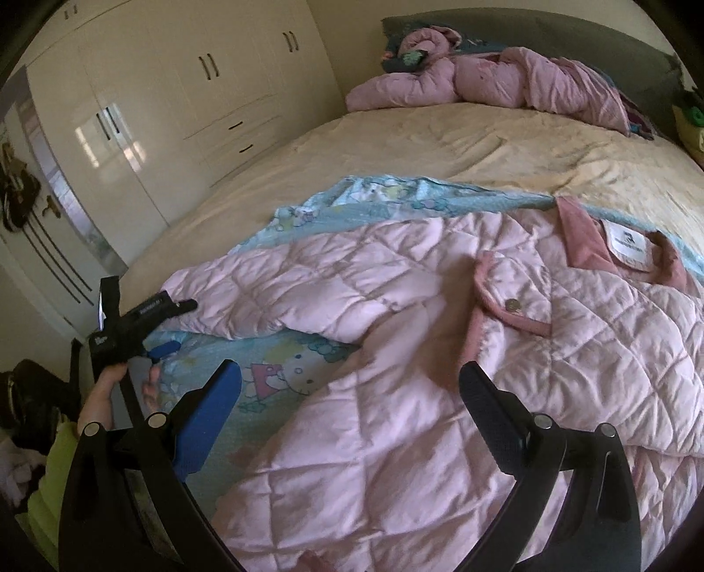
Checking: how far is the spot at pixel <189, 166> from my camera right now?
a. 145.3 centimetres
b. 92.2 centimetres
a. 145.3 centimetres
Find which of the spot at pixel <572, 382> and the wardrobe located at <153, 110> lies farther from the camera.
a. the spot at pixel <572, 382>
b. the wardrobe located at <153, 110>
b. the wardrobe located at <153, 110>
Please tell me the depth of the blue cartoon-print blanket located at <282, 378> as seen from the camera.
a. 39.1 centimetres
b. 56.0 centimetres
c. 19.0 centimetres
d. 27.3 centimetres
d. 27.3 centimetres
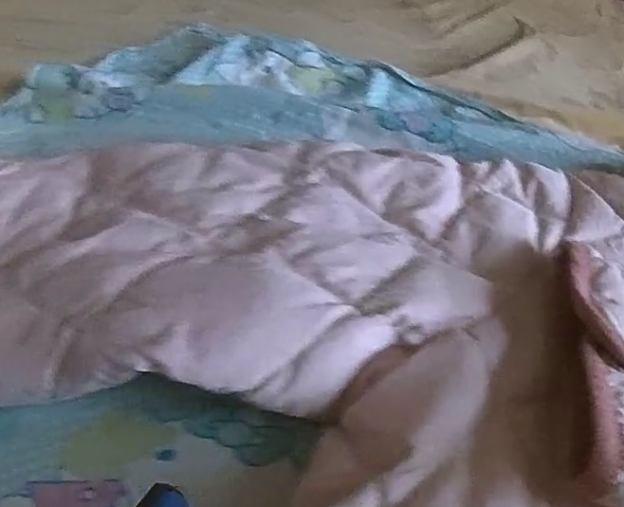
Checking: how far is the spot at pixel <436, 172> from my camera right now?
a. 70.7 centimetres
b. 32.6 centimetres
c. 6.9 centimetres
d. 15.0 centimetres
b. 32.6 centimetres
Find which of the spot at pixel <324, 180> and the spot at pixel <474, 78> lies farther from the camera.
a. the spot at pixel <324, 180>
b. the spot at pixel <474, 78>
b. the spot at pixel <474, 78>
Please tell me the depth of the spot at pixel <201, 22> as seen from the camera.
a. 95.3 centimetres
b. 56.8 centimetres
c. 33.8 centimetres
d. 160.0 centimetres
b. 56.8 centimetres
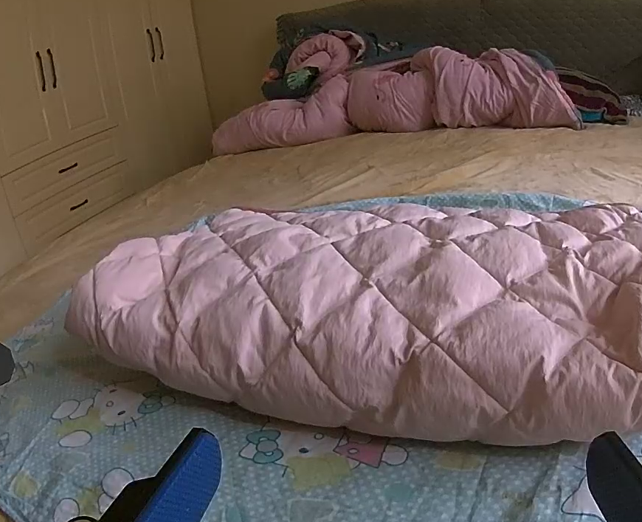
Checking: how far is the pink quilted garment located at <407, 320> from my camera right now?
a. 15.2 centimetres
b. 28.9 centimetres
b. 28.9 centimetres
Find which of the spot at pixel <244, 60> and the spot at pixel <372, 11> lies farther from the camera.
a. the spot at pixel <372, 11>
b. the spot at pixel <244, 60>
b. the spot at pixel <244, 60>
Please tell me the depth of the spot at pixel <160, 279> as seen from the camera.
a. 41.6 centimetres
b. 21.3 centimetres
a. 41.6 centimetres
